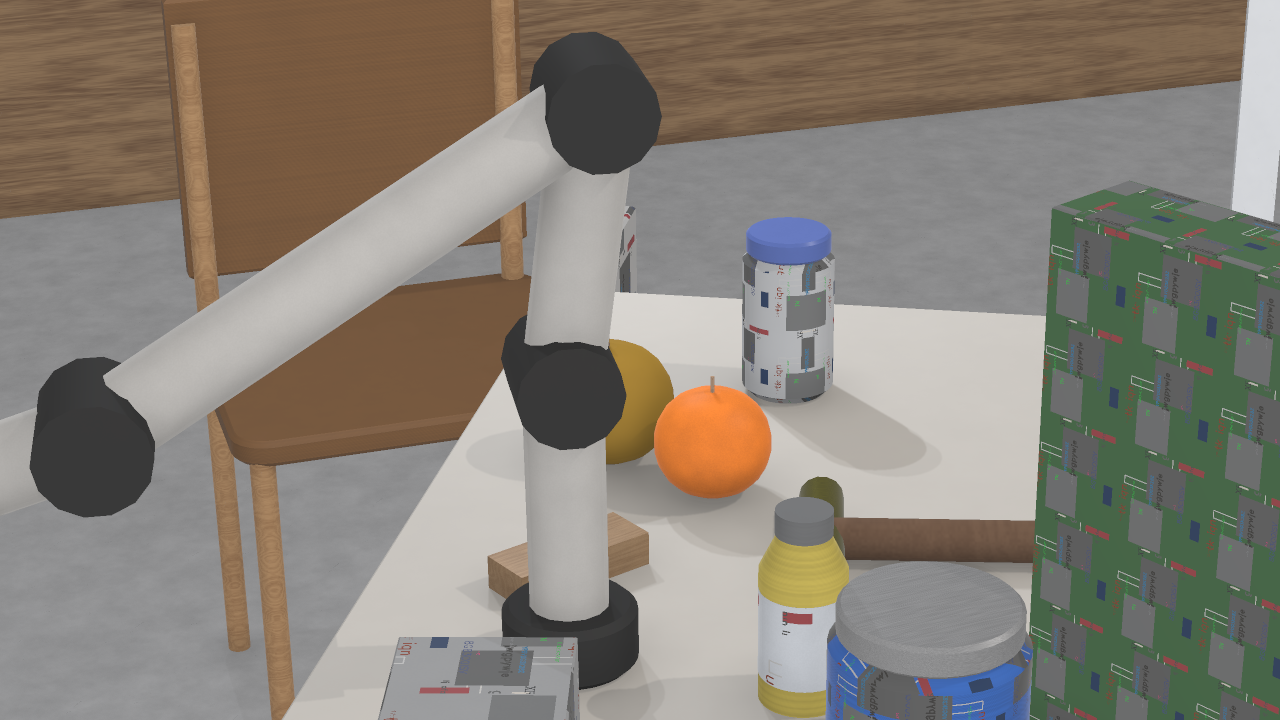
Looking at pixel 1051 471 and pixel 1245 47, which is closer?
pixel 1051 471

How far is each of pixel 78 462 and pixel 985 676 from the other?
0.418 meters

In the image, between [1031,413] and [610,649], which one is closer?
[610,649]

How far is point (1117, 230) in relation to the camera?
42.37 inches

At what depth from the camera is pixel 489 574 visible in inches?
53.80

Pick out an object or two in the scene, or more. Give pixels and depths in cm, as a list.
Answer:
- bottle (798, 607): 121.0 cm

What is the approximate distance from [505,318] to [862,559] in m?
1.528

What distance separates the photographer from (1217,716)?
3.636 ft

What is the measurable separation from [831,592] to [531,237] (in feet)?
10.895

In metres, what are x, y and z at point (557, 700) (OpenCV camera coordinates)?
(-0.030, 0.125, 0.879)

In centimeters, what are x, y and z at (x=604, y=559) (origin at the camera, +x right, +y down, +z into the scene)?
(-1.9, 10.5, 126.2)

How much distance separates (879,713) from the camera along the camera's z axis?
3.338 feet

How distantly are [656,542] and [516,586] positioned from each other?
0.110 metres

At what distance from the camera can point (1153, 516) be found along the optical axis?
3.627 ft

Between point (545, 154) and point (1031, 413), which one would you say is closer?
point (545, 154)

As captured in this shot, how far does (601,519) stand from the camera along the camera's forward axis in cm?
125.0

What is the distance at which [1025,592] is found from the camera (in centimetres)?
135.6

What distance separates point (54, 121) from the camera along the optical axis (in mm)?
4608
